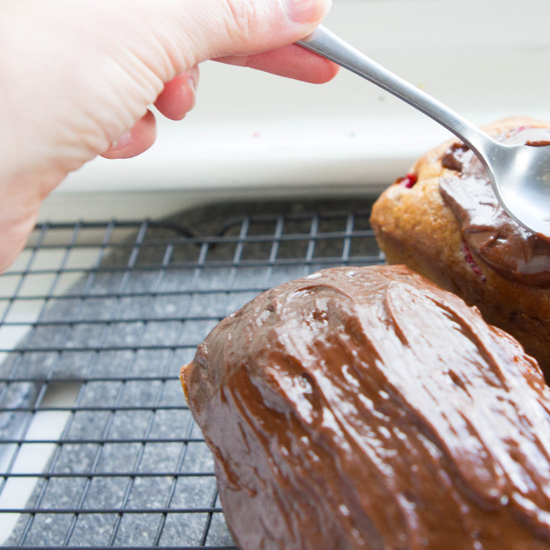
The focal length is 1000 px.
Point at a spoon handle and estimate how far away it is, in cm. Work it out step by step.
Pixel: (397, 87)
Opposite edges: (311, 34), (493, 147)
Size in pixels = sqrt((493 - 311)^2 + (147 - 34)^2) = 214 px
Real size: about 6.3 cm
Depth = focal length * real size / size in pixels = 1000 * 6.3 / 214 = 29.4 cm
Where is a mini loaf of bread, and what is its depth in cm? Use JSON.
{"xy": [396, 427], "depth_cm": 23.3}
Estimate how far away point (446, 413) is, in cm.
23.4
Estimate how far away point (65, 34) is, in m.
0.240
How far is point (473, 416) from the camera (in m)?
0.234
